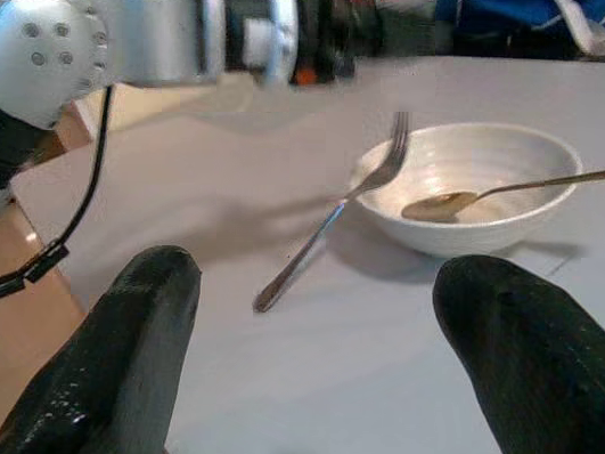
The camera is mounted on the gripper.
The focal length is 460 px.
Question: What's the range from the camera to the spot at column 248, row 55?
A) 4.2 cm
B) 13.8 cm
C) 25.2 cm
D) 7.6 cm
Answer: C

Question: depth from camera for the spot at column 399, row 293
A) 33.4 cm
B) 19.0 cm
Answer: A

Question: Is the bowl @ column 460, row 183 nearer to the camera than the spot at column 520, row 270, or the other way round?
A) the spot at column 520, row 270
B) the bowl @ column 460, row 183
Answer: A

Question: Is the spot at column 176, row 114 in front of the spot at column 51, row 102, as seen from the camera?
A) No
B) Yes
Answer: A

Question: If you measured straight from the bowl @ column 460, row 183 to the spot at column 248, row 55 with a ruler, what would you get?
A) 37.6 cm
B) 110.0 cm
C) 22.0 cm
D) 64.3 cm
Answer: C

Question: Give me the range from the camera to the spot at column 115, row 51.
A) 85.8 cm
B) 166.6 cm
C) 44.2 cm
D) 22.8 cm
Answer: D

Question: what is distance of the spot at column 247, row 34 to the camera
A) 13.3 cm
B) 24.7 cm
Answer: B

